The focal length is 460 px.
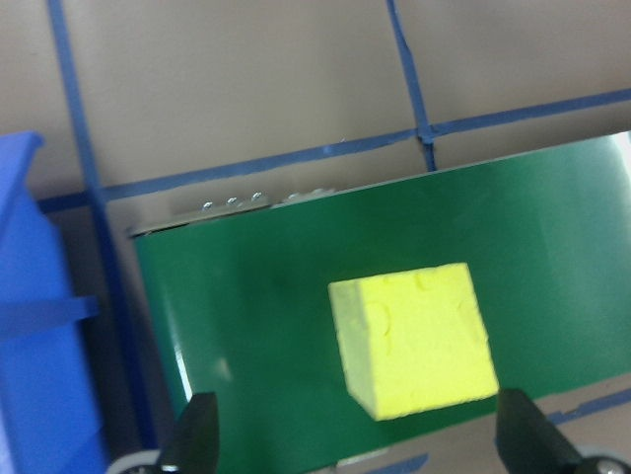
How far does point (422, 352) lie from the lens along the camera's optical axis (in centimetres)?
19.1

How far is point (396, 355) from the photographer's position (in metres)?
0.190

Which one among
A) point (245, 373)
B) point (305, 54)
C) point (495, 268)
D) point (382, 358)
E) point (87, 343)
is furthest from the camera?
point (305, 54)

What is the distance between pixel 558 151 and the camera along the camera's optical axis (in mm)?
284

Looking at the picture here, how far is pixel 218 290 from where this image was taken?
25.1 centimetres

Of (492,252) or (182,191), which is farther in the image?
(182,191)

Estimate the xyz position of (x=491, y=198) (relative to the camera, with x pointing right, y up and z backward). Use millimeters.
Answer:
(104, 23, -276)

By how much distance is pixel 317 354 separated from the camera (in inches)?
10.04

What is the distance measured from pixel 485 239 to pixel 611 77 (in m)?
0.220

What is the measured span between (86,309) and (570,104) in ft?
1.282

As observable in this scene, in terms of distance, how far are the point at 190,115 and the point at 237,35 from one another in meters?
0.070

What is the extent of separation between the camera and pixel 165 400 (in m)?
0.309

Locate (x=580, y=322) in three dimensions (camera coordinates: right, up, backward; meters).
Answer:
(0.158, -0.052, -0.277)

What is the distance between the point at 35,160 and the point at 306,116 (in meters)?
0.189

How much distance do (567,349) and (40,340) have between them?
294 mm

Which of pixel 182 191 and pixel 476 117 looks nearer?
pixel 182 191

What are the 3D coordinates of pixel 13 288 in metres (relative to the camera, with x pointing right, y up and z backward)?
(-0.148, -0.025, -0.220)

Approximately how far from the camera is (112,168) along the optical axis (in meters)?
0.317

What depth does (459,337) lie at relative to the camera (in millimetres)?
194

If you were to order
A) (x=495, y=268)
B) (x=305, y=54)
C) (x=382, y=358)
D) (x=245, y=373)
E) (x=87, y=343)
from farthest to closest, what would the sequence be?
(x=305, y=54) → (x=87, y=343) → (x=495, y=268) → (x=245, y=373) → (x=382, y=358)

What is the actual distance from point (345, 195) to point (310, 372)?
0.335 ft

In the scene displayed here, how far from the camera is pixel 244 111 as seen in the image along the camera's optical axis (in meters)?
0.332

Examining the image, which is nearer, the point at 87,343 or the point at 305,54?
the point at 87,343
